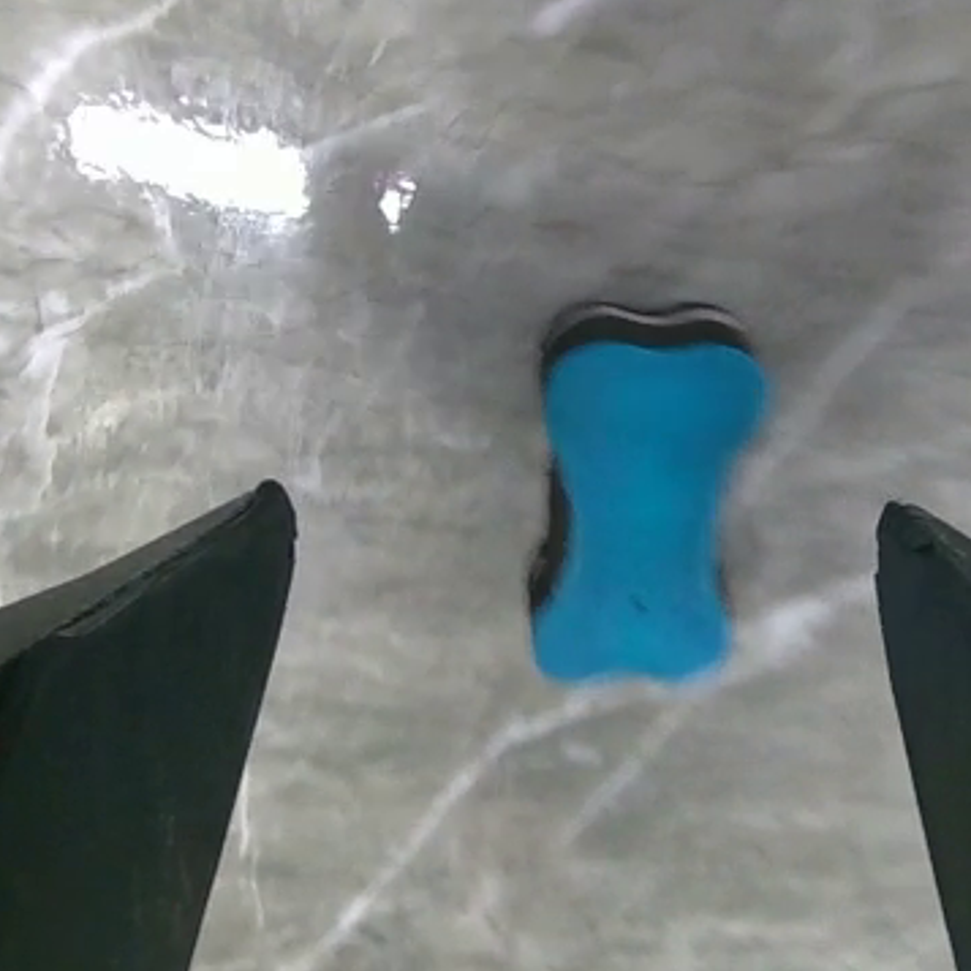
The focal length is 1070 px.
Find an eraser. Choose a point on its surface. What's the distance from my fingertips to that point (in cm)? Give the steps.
Where the fingertips would meet: pixel (582, 522), depth ≈ 14.9 cm
Eraser: pixel (635, 493), depth ≈ 18.2 cm
Forward = object depth - fingertip depth = 18.2 - 14.9 = 3.3 cm
Right of the fingertips ≈ 0.8 cm
Down from the fingertips ≈ -0.1 cm
Total distance = sqrt(forward^2 + right^2 + down^2) = sqrt(3.3^2 + 0.8^2 + (-0.1)^2) = 3.4 cm
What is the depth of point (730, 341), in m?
0.18
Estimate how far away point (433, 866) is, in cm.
25.3
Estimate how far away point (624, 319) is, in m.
0.18
